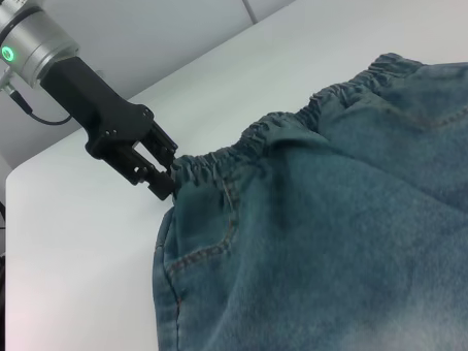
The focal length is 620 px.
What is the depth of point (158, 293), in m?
0.447
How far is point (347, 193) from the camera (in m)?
0.435
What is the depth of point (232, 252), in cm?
44.7
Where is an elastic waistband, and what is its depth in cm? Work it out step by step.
Location: (196, 169)
Edges: (177, 183), (417, 61)
Size in the image = √((417 − 177)² + (183 − 61)²) = 269 px
Real size ≈ 22.9 cm
Depth = focal length × real size ÷ size in the image = 620 × 22.9 ÷ 269 = 52.8 cm
